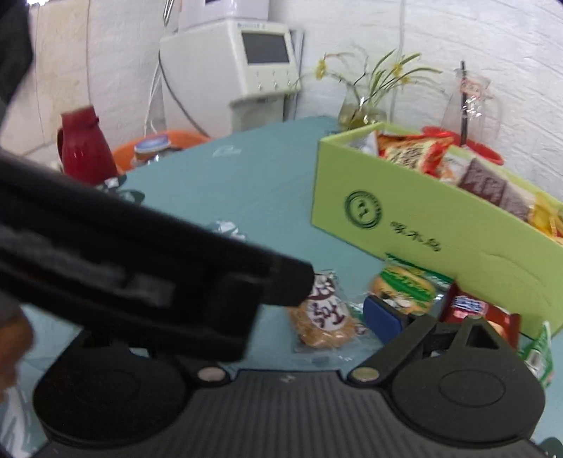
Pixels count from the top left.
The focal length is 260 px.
which of the green-labelled cake at <404, 285> and the dark-labelled packet at <325, 317> does the camera see from farther away
A) the green-labelled cake B) the dark-labelled packet
A
Answer this for the image: pixel <93, 124> closer to the camera than the red packet at <471, 307>?
A) Yes B) No
B
how about pixel <209, 59>, is it farther than 80 cm from the camera
A) Yes B) No
B
What's the distance from my viewpoint to pixel <470, 90>?
A) 35 cm B) 57 cm C) 91 cm
A
pixel <351, 184> further than 9 cm from cam
A) No B) Yes
B
Depth to pixel <372, 126>, please.
A) 29 cm B) 102 cm C) 54 cm
A
